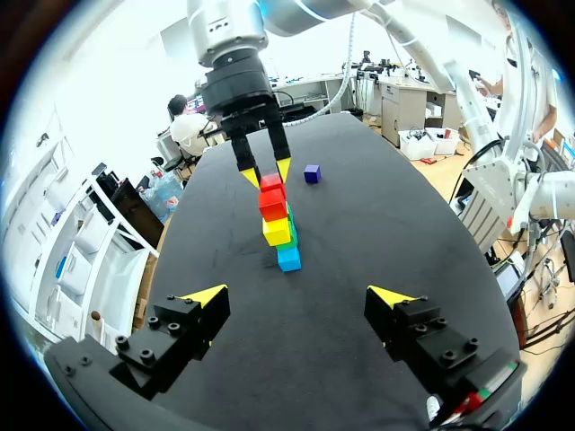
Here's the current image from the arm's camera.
Which is more close to camera, the spot at (223,150) or the purple cube at (312,173)? -> purple cube at (312,173)
Work out how far the spot at (310,321) is from the camera's viewpoint. In cm, please. Leave out the unit. -> 24
Compare the depth of the spot at (149,273) and the spot at (351,84); which is closer to the camera? -> spot at (149,273)
What is the Euclidean distance between the spot at (351,84) and the purple cube at (312,173)? In cm, please. Leave out the unit. -> 268
Measure the straight-line distance from the spot at (310,321) to the spot at (149,273). In cm, please. Leave out the unit. -> 179
What's the depth to the spot at (329,327)? In cm, please. Leave out the unit. -> 23
Quick one: the spot at (267,306) or the spot at (195,217), which is farther out from the camera? -> spot at (195,217)
